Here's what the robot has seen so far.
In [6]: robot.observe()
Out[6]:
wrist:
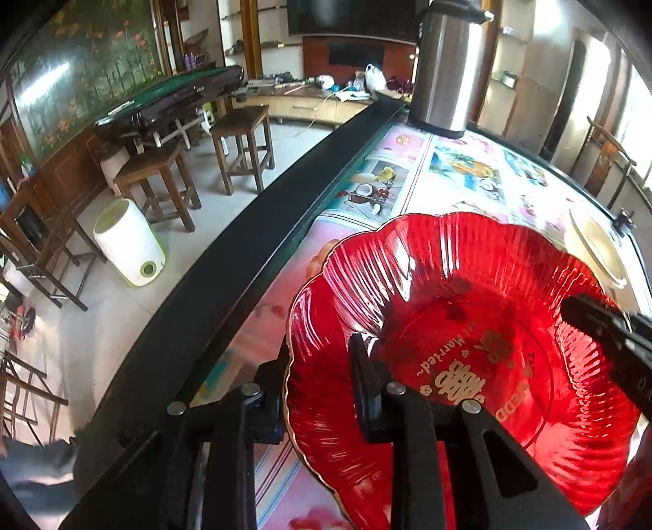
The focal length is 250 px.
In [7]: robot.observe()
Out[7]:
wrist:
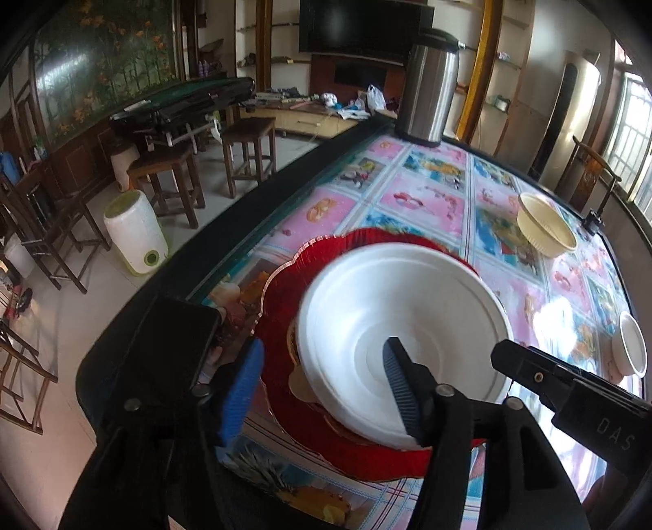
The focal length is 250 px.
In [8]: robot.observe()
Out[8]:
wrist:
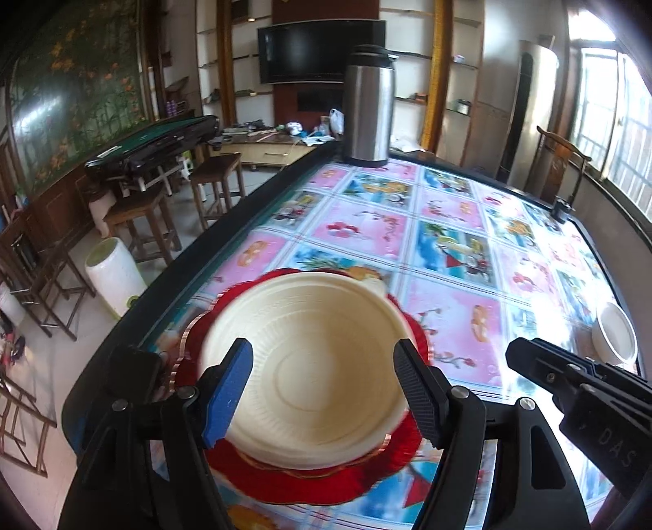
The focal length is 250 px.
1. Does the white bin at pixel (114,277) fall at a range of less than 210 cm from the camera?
Yes.
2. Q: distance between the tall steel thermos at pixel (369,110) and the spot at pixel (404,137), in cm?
192.1 cm.
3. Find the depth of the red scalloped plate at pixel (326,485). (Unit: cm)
12.2 cm.
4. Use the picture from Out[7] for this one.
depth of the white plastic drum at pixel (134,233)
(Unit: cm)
95.4 cm.
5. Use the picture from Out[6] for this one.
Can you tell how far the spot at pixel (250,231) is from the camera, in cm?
24.1 cm.
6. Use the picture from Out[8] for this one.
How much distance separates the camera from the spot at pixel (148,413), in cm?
6.1 cm.
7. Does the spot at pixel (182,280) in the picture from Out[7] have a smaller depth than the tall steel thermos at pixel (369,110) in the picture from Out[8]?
Yes.
